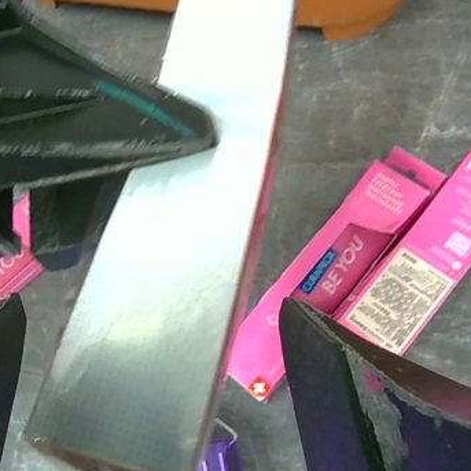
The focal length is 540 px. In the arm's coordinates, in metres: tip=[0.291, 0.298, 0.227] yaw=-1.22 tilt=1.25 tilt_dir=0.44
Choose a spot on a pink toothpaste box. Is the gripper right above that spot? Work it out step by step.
Pink toothpaste box: pixel (409, 284)
Where the gripper would land: (151, 313)
Offset right in the image ≈ 0.102 m
Offset up in the image ≈ 0.049 m
Image right, in the arm's axes = (cos(yaw), sin(yaw)) = (cos(-1.22), sin(-1.22)) = (0.344, -0.939)
Image up, in the arm's axes = (-sin(yaw), cos(yaw)) = (0.939, 0.344)
Move = offset right × image right + offset up × image up = 0.102 × (0.344, -0.939) + 0.049 × (0.939, 0.344) = (0.081, -0.079) m
New position = tip + move = (0.291, 0.298) + (0.081, -0.079) = (0.372, 0.219) m
Length of the move = √(0.081² + (-0.079)²) = 0.113 m
Lined up (within 0.02 m)? 0.113 ≥ 0.02, so no
